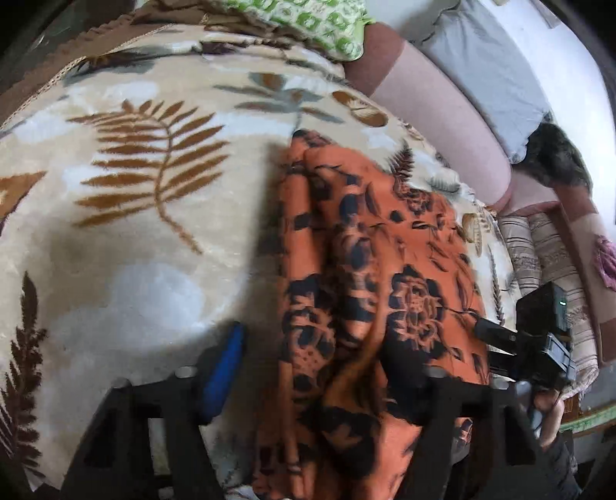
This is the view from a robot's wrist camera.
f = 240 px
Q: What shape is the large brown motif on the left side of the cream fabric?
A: A fern-like leaf
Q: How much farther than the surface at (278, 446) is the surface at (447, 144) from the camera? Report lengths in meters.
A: 0.450
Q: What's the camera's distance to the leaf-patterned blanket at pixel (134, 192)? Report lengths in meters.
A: 0.109
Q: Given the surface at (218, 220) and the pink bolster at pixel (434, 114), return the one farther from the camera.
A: pink bolster at pixel (434, 114)
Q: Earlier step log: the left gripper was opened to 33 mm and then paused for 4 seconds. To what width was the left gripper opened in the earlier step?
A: The left gripper was opened to 33 mm.
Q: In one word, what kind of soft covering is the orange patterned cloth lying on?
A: Blanket
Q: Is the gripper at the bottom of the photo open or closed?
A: Open
